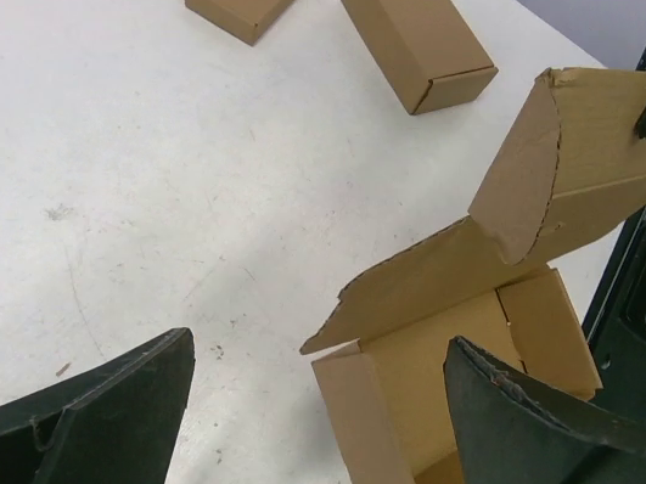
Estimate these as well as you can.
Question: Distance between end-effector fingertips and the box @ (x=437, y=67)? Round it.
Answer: 43cm

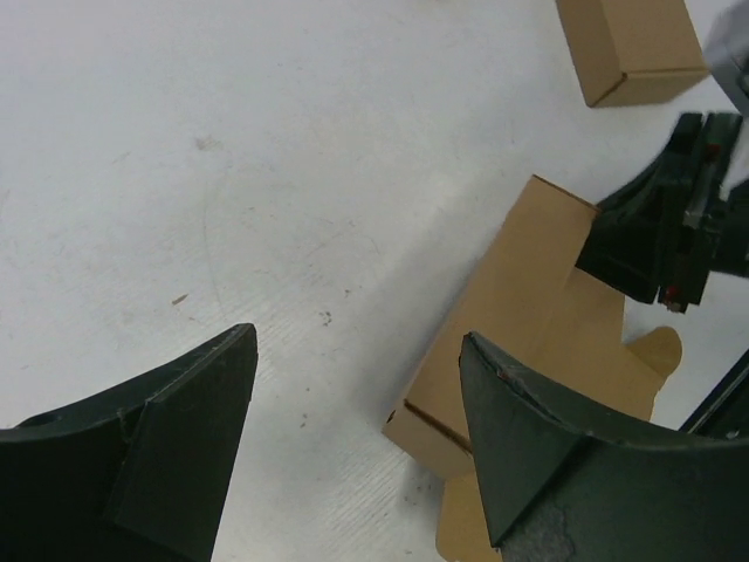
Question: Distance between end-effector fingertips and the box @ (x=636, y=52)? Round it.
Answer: 42cm

